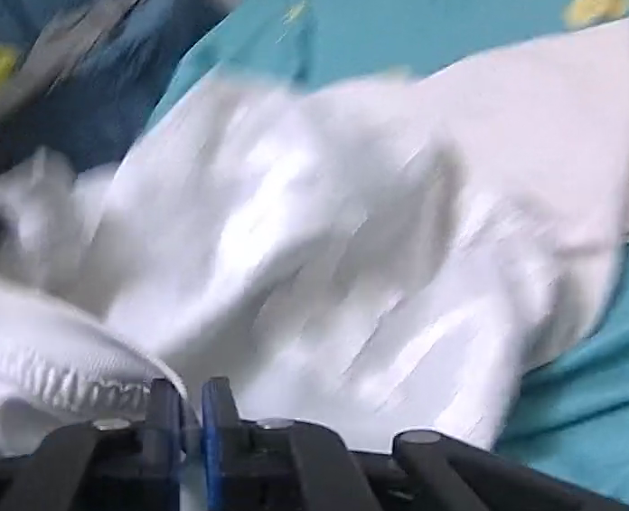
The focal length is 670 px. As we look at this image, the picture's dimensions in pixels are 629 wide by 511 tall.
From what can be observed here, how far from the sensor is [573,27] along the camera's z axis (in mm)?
454

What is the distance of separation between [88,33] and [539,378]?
3.195ft

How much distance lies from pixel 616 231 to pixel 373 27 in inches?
15.30

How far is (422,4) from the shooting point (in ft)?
1.94

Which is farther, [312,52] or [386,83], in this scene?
[312,52]

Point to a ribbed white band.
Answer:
(73, 387)

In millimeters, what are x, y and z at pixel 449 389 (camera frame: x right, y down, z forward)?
(49, 47, 232)

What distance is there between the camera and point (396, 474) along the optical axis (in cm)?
9.0

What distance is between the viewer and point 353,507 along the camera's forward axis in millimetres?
76

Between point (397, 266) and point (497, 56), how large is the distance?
216 millimetres

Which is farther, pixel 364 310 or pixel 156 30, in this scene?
pixel 156 30

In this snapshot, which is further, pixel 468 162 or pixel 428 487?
pixel 468 162

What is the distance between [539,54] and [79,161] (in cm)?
89.9

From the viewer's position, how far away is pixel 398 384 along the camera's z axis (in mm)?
229

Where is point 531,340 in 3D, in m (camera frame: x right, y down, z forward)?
(0.084, 0.032, 0.249)

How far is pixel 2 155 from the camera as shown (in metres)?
1.05

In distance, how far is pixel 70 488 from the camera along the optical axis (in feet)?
0.24

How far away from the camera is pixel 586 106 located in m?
0.34
